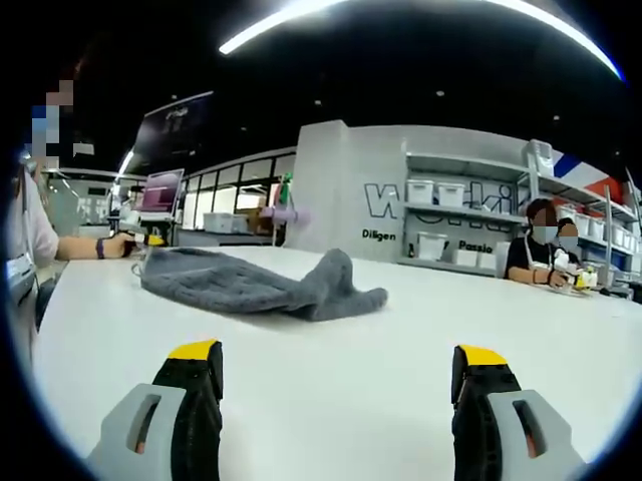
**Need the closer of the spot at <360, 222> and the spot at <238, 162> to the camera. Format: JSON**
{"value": "spot at <360, 222>"}

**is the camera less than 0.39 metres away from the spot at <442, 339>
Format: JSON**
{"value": true}

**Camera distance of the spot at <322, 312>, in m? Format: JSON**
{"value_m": 0.27}

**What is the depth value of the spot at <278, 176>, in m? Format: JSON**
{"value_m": 4.12}

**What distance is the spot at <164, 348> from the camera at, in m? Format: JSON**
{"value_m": 0.13}

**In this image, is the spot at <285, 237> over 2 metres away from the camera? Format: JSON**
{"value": true}

